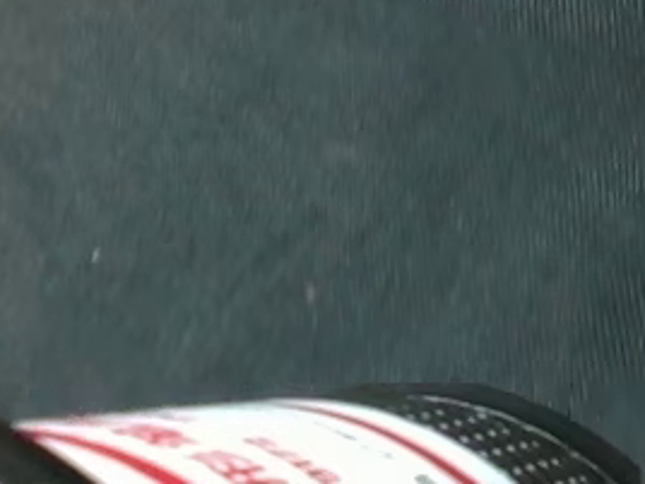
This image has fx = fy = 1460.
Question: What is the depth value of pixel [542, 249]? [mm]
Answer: 358 mm.

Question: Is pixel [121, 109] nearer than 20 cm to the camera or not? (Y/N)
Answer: N.

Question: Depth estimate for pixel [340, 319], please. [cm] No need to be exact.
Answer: 38 cm.

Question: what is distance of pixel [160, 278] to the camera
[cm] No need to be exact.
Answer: 42 cm.

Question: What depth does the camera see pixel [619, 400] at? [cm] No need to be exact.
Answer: 34 cm.

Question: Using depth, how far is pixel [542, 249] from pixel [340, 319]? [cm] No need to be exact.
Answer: 6 cm.

